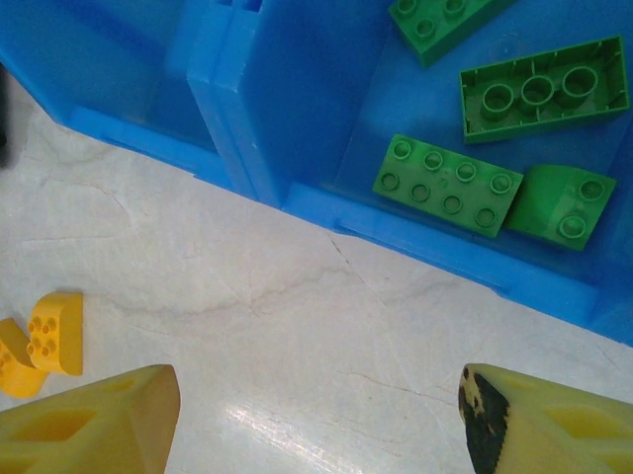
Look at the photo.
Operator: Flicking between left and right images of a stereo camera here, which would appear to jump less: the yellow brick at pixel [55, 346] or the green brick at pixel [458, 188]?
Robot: the yellow brick
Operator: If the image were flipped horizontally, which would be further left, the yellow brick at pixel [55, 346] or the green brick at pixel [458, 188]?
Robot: the green brick
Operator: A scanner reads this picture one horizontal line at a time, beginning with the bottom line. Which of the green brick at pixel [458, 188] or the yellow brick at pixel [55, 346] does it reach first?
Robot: the yellow brick
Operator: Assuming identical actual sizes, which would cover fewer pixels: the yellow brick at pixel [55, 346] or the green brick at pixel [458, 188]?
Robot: the yellow brick
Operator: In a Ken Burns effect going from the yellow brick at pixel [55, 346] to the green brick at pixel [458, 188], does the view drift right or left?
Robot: right
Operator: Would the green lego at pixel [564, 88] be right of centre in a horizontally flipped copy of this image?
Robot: no
